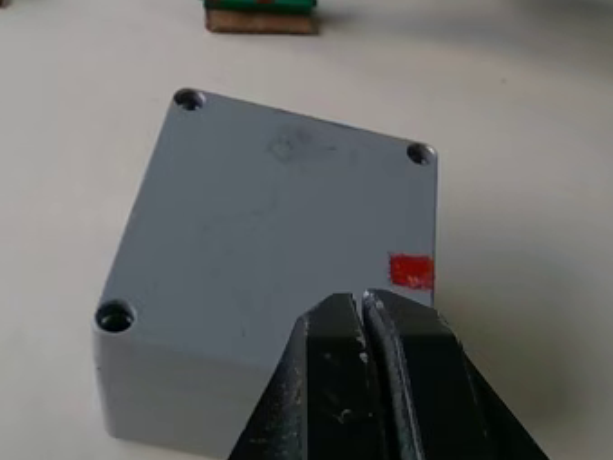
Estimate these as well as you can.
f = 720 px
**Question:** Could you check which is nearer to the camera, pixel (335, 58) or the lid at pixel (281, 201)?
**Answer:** lid at pixel (281, 201)

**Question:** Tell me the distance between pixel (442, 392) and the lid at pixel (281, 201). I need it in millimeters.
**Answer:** 110

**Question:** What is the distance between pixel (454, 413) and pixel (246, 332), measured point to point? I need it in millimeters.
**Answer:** 90

